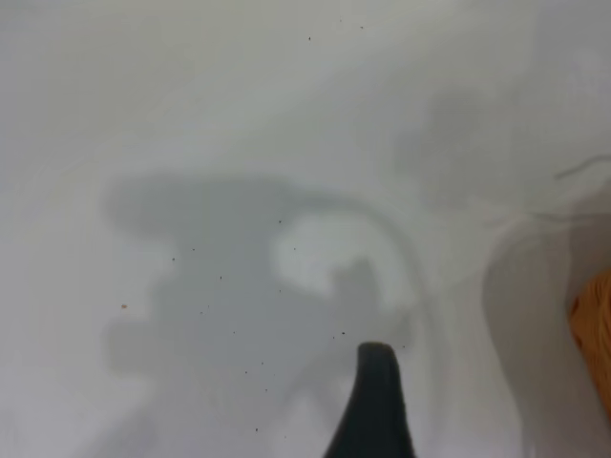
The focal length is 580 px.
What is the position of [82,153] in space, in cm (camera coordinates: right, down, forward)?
(-11.7, -4.2, 30.1)

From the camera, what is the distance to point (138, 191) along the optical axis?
0.30m

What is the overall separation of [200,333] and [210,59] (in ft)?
0.48

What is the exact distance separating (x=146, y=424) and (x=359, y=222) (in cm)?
15.3

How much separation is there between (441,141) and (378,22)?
75 mm

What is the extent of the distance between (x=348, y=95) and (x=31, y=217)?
0.582ft

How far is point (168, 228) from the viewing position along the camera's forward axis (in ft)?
1.00

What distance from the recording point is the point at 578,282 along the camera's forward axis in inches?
13.21

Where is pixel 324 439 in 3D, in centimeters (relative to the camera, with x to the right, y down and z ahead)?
(0.6, 10.9, 31.3)

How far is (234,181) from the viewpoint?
0.31 metres

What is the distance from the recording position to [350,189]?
1.050 feet

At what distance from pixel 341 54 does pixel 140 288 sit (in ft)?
0.55

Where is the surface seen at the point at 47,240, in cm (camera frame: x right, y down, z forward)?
(-13.4, 0.3, 29.8)

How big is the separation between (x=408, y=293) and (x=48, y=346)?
18.8cm

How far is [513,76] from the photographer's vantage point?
1.105ft

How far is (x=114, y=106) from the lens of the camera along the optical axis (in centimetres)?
30.4

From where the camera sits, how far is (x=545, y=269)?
1.093 feet

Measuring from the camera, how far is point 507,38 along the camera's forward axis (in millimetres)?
338
